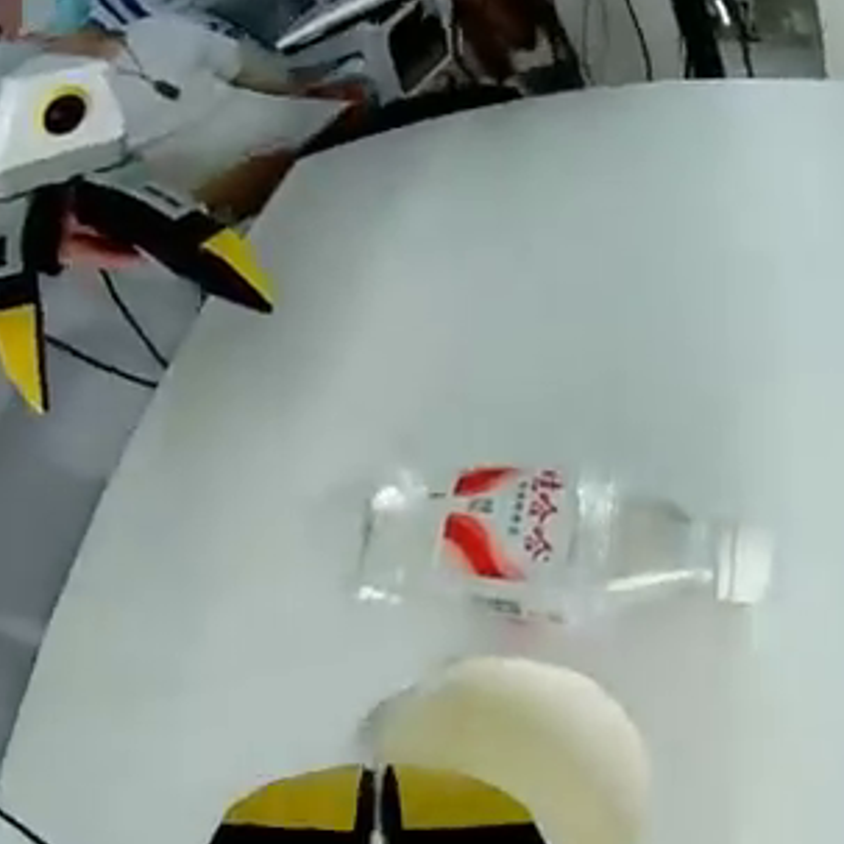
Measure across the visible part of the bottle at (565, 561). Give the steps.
Physical size ≈ 5.1 cm
Edges: (563, 622), (569, 469)
Size in the image = √((569 - 563)² + (622 - 469)²) = 153 px
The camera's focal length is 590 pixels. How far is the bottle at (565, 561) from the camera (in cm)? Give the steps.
Depth = focal length × physical size / size in the image = 590 × 5.1 / 153 = 19.7 cm
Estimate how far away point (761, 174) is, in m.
0.250
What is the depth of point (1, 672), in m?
0.402
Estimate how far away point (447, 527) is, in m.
0.203
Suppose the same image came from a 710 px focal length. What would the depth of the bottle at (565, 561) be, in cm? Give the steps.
Depth = focal length × physical size / size in the image = 710 × 5.1 / 153 = 23.7 cm
